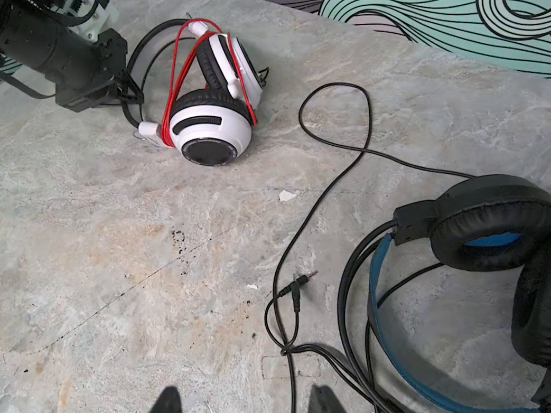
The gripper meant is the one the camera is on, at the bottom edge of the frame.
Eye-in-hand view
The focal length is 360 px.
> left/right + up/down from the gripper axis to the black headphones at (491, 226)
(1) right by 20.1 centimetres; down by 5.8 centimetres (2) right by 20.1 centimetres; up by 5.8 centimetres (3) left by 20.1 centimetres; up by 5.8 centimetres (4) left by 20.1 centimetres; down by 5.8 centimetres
(1) right by 20.1 centimetres; down by 5.8 centimetres
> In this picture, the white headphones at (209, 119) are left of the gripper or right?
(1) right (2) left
(2) left
